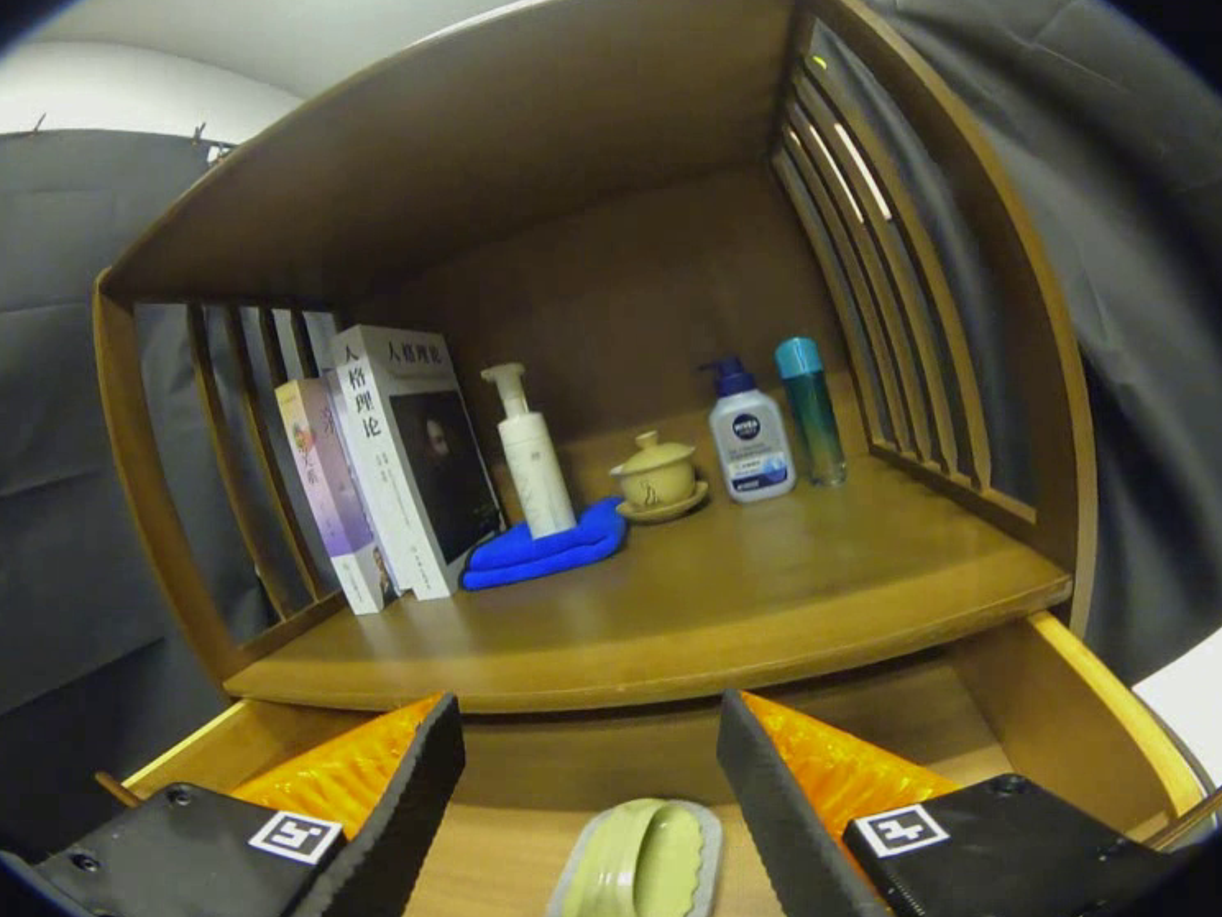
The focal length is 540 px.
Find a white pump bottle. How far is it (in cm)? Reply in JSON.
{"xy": [531, 452], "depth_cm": 47.0}
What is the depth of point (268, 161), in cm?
23.1
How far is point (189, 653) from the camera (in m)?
0.73
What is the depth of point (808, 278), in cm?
47.2
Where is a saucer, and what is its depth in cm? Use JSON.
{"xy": [667, 513], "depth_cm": 46.6}
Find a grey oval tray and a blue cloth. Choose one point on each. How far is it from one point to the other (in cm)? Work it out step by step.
Grey oval tray: pixel (710, 863), depth: about 18.2 cm
Blue cloth: pixel (544, 546), depth: about 42.3 cm
Gap in the image plane: about 17.0 cm
Depth gap = 42.3 - 18.2 = 24.1 cm
Total distance = sqrt(gap in the image plane^2 + depth gap^2) = sqrt(17.0^2 + 24.1^2) = 29.5 cm
